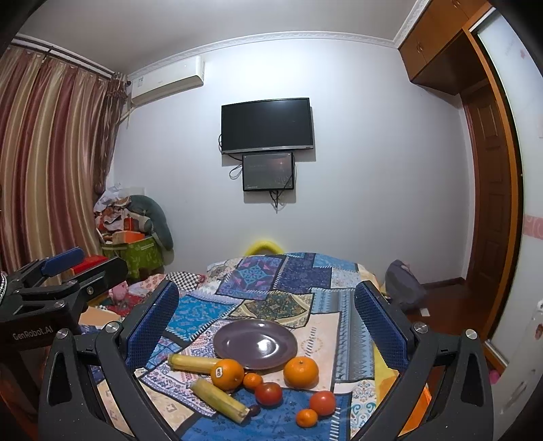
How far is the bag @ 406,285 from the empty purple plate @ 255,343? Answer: 1.45 metres
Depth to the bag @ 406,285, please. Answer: 1.33 metres
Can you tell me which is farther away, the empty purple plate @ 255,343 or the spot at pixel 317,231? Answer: the spot at pixel 317,231
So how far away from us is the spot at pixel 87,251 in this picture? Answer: 1.34 metres
